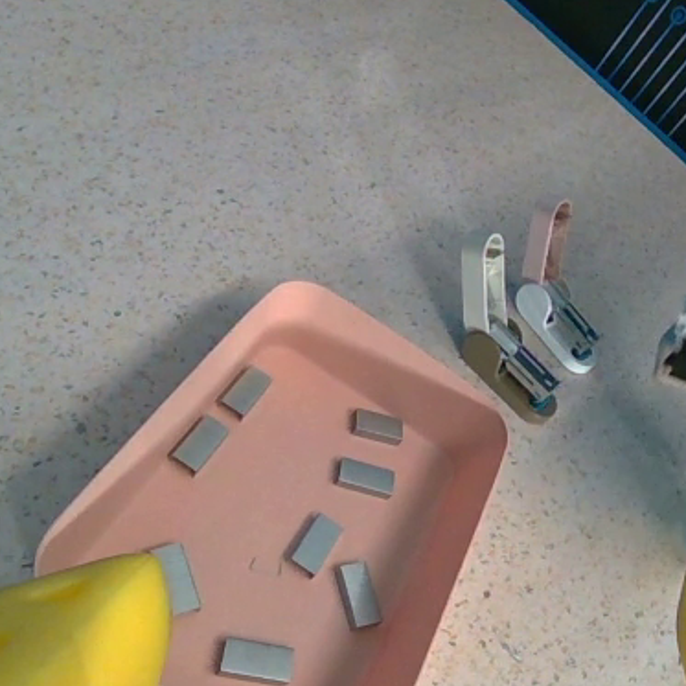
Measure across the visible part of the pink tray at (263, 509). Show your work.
Physical span ≈ 13.3 cm
Edge pixels: (141, 428), (437, 625)
Span in pixels = sqrt((437 - 141)^2 + (625 - 428)^2) = 356 px
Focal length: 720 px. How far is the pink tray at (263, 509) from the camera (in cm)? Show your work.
Depth = focal length * physical span / span in pixels = 720 * 13.3 / 356 = 26.9 cm
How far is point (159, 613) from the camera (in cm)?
9.1
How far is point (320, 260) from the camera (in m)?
0.414
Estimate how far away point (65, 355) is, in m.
0.309
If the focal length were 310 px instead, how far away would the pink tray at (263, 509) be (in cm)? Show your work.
Depth = focal length * physical span / span in pixels = 310 * 13.3 / 356 = 11.6 cm
